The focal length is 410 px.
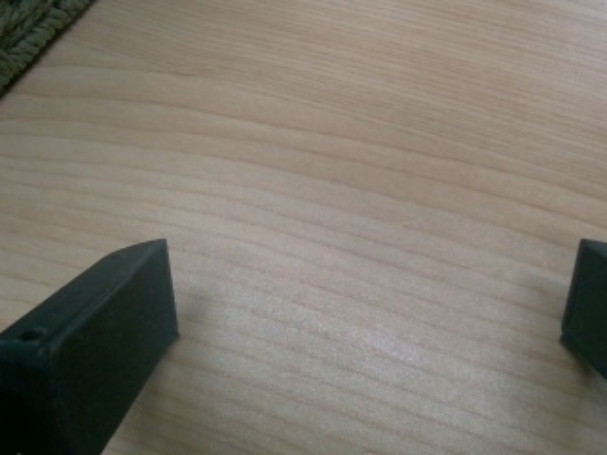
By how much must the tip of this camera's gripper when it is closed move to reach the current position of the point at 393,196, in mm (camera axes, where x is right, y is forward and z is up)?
(8, 2, 17)

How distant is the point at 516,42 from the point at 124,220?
0.139 metres

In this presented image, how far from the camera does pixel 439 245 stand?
106mm

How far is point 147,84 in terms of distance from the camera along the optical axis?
13.7 cm

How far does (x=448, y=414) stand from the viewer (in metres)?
0.088

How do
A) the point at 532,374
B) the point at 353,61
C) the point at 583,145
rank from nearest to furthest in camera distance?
the point at 532,374 < the point at 583,145 < the point at 353,61

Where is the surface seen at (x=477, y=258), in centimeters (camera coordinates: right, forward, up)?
(4.5, 10.3, -0.8)

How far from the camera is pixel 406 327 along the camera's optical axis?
9.7cm

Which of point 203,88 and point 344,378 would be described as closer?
point 344,378

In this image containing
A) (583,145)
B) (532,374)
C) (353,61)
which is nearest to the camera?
(532,374)

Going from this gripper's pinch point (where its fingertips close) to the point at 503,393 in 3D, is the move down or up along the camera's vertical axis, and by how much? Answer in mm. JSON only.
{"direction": "down", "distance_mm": 29}

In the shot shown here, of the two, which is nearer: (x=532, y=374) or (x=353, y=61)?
(x=532, y=374)

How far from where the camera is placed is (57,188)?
121 mm

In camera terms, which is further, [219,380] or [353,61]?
[353,61]

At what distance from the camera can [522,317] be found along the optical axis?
96mm

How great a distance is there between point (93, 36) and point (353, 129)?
0.325 ft

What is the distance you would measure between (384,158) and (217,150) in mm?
49

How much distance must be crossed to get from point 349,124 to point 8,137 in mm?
103

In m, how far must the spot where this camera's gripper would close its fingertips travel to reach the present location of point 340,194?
0.019

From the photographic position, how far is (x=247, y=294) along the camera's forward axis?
0.338 feet

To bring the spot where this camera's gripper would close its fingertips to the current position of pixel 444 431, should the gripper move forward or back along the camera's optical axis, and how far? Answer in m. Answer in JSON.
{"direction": "back", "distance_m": 0.025}

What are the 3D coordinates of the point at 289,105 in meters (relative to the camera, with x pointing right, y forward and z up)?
(-0.004, 0.130, 0.038)

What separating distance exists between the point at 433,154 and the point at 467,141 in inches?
0.47

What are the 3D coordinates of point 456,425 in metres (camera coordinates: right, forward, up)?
(0.033, 0.086, -0.043)

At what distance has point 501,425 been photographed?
8.6 cm

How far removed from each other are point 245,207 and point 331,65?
5.9 cm

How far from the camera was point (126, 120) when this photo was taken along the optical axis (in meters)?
0.131
